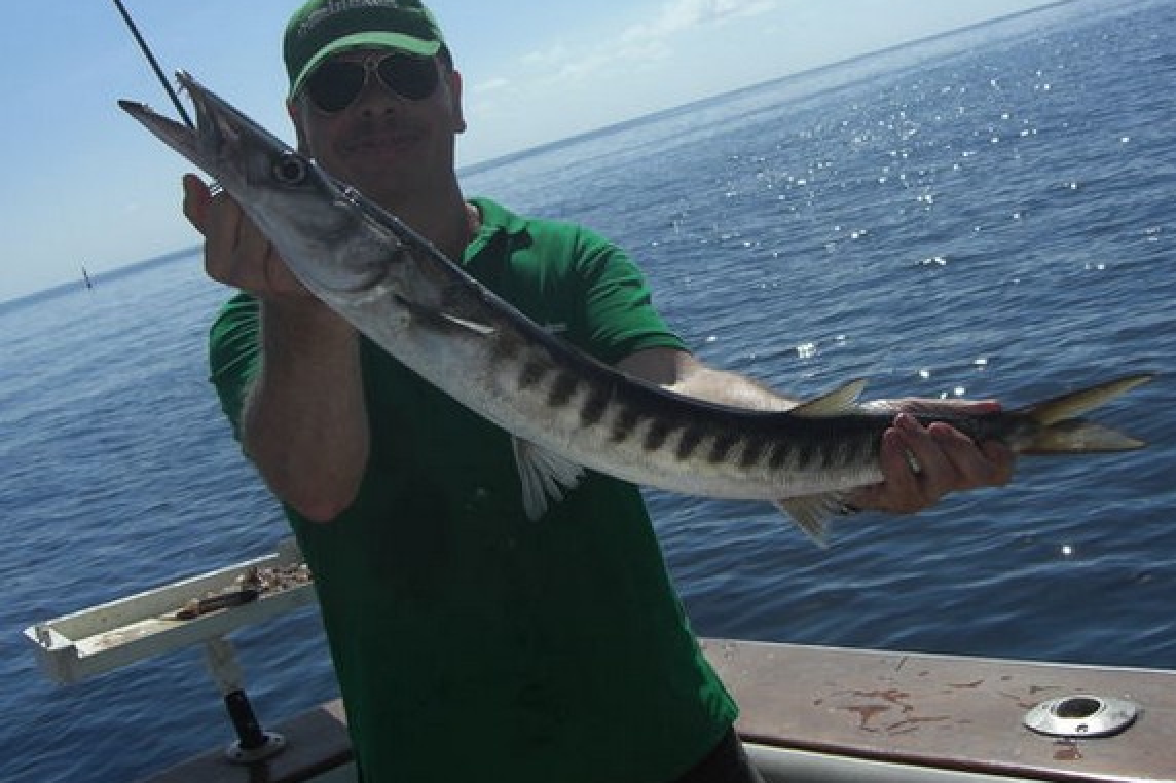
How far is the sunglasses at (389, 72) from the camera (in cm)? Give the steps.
Opposite edges: (301, 89), (440, 69)
Real size ≈ 14.9 cm
Apparent size = sqrt((440 - 301)^2 + (89 - 69)^2) = 140 px
Focal length ≈ 1420 px
Distance from the camera = focal length * real size / apparent size = 1420 * 14.9 / 140 = 151.1 cm
